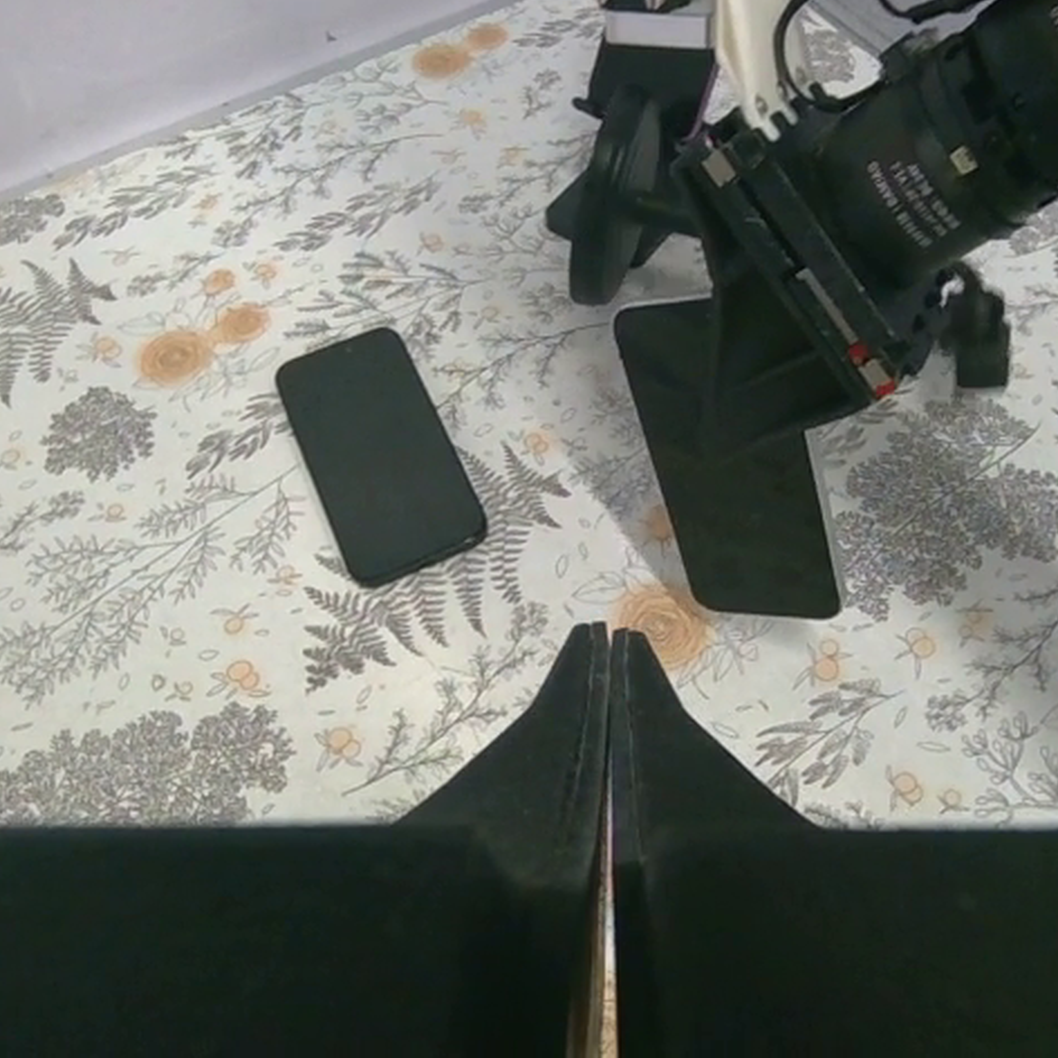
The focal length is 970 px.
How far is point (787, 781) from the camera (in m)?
0.418
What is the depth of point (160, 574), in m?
0.466
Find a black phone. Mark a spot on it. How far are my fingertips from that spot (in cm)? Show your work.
Where the fingertips would meet: at (616, 652), depth: about 14.9 cm
Black phone: at (397, 496), depth: about 48.0 cm
Forward = object depth - fingertip depth = 48.0 - 14.9 = 33.1 cm
Right of the fingertips: about -11.4 cm
Down from the fingertips: about -3.6 cm
Straight-line distance = sqrt(forward^2 + right^2 + down^2) = sqrt(33.1^2 + (-11.4)^2 + (-3.6)^2) = 35.2 cm
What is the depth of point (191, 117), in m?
0.636
